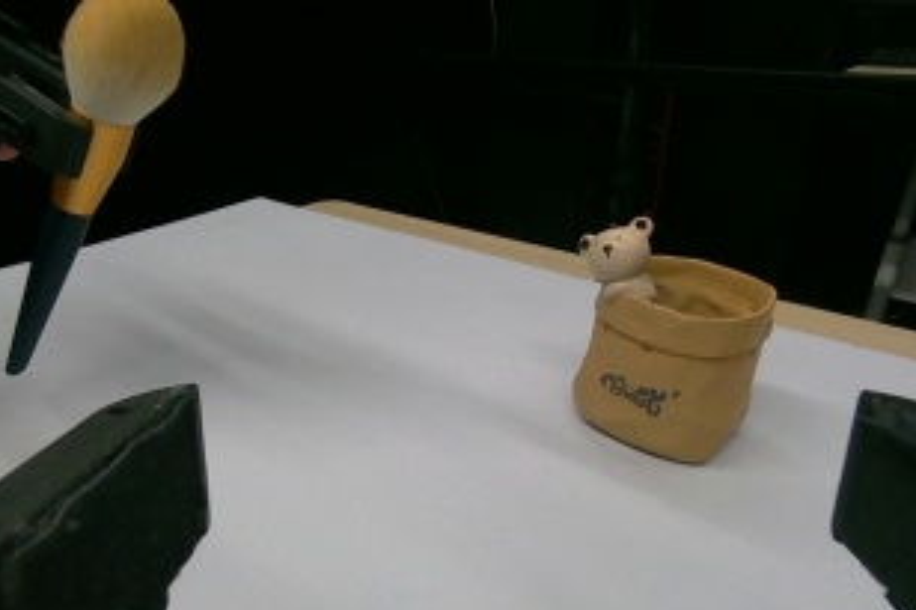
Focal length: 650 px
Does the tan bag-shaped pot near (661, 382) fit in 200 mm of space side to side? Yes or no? yes
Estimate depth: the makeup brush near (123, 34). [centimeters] 23.8 cm
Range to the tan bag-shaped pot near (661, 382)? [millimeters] 287 mm
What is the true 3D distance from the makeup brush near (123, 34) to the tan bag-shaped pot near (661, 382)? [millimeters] 256 mm
